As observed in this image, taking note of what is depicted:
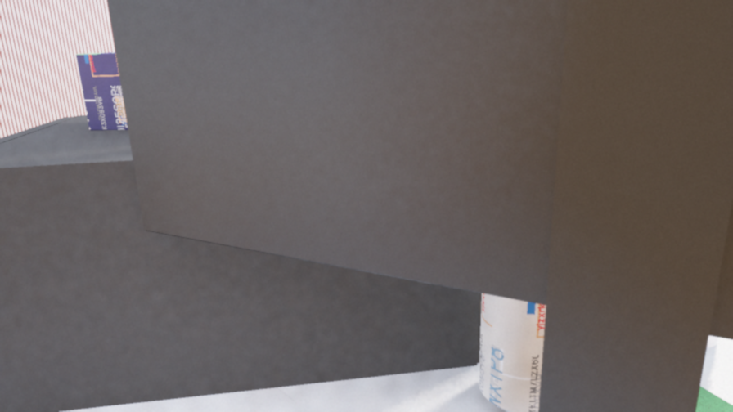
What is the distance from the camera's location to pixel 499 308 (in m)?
0.372

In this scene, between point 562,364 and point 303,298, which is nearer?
point 562,364

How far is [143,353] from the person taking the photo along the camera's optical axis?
0.409 meters

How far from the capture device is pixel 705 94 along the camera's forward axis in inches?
6.68

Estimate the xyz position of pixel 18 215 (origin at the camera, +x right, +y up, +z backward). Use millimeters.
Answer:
(-237, -6, -367)

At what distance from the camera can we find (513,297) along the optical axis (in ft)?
0.813

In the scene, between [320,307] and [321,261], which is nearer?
[321,261]

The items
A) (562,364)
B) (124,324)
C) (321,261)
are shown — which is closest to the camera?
(562,364)

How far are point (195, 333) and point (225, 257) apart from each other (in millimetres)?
66

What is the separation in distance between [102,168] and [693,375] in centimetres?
35.3

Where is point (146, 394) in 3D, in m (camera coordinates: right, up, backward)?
(-0.171, -0.146, -0.419)

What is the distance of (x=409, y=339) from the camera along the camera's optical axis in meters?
0.437

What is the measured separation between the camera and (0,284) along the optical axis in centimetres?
37.9

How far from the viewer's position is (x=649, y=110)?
17.8cm

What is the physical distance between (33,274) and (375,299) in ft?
0.808

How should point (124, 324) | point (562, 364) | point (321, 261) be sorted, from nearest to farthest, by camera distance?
1. point (562, 364)
2. point (321, 261)
3. point (124, 324)

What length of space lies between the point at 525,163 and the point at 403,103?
0.200 feet

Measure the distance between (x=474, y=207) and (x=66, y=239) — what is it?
0.290 metres

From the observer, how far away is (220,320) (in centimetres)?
41.0

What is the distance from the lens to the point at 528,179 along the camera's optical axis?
0.754 ft

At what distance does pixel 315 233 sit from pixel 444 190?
0.080m

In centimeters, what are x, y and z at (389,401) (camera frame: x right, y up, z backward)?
(1.8, -14.9, -41.2)
